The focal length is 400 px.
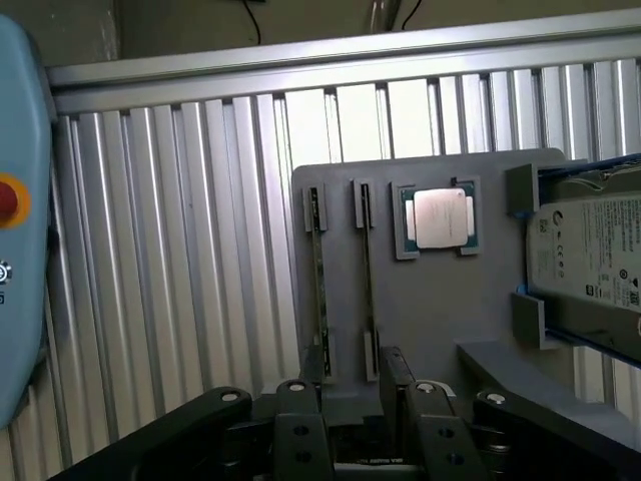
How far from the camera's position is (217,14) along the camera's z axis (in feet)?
3.552

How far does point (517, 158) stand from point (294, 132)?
169 mm

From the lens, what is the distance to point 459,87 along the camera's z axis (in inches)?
11.92

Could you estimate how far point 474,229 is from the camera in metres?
0.286

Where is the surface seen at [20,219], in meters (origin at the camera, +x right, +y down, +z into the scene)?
(-0.204, -0.017, 0.265)

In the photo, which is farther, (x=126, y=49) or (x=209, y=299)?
(x=126, y=49)

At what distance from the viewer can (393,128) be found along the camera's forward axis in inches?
11.88

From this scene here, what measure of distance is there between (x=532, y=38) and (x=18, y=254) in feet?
1.331

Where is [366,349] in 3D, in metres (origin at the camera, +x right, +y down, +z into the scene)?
(0.034, 0.076, 0.287)

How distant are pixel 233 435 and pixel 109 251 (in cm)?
26.2

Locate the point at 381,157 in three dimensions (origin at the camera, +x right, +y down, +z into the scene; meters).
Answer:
(0.047, -0.067, 0.302)

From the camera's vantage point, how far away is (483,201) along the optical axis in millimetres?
296

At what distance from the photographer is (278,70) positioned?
0.307 meters

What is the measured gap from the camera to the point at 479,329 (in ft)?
0.985

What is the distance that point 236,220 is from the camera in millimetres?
307

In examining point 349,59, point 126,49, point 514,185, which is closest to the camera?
point 514,185

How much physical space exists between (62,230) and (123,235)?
1.91 inches

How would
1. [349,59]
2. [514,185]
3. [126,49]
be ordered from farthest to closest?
[126,49] > [349,59] > [514,185]

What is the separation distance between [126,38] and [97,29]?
14.1 centimetres

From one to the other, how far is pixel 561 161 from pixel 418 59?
0.133m

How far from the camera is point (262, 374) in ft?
1.013

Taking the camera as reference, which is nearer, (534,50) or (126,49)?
(534,50)
